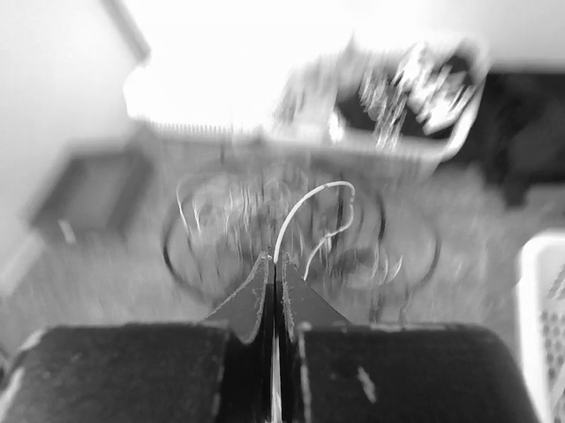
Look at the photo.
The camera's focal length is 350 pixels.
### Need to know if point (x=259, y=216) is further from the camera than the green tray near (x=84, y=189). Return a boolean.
False

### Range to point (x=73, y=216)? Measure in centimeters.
About 73.0 cm

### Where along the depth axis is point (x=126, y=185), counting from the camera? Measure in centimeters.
About 65.6 cm

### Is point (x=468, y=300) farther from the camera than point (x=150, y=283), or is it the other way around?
Point (x=150, y=283)

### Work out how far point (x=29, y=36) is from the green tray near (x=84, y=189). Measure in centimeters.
About 31.9 cm

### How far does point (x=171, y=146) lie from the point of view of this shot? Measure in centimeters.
About 78.8 cm

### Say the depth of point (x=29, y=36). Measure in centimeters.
About 68.0 cm

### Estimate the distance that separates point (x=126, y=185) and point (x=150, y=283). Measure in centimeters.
About 20.1 cm

